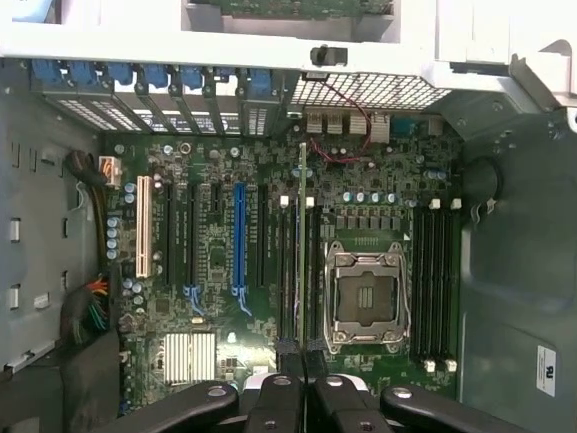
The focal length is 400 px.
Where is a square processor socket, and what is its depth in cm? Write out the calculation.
Location: (367, 298)
Edges: (367, 252), (367, 343)
Span in the image = 343 − 252 = 91 px
Physical span ≈ 8.4 cm
Depth = focal length × physical span / span in the image = 400 × 8.4 / 91 = 36.9 cm
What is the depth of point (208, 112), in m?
0.28
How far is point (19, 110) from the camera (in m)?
0.22
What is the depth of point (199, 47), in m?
0.20
